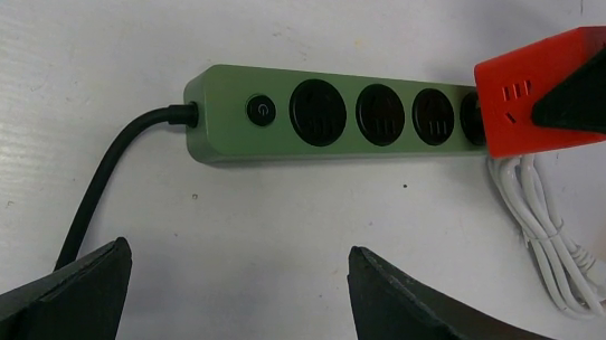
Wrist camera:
[request] Drag the red cube-shaped socket block @ 511,81 horizontally toward the nearest side edge of the frame. Which of its sides is at the back, left or right?
[reply] Left
[request] If an outpainting tool extended the scene outward past the red cube-shaped socket block @ 511,81, away from the green power strip, which border would grow, right or left?
[reply] Right
